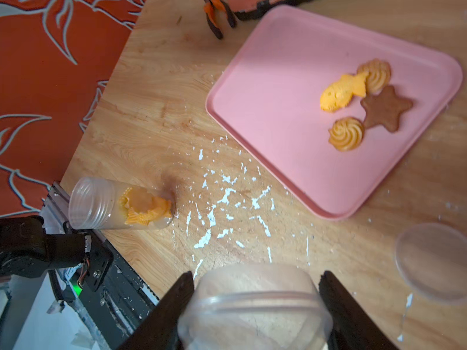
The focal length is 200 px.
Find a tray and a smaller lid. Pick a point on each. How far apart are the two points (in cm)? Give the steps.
Tray: at (299, 50), depth ~ 31.3 cm
Smaller lid: at (439, 261), depth ~ 18.5 cm
Gap across the image ~ 28.0 cm
Depth gap = 31.3 - 18.5 = 12.8 cm
Straight-line distance = sqrt(gap across the image**2 + depth gap**2) = sqrt(28.0**2 + 12.8**2) = 30.8 cm
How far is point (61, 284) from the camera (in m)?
0.44
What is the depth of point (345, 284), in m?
0.21
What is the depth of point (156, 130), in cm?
43.5
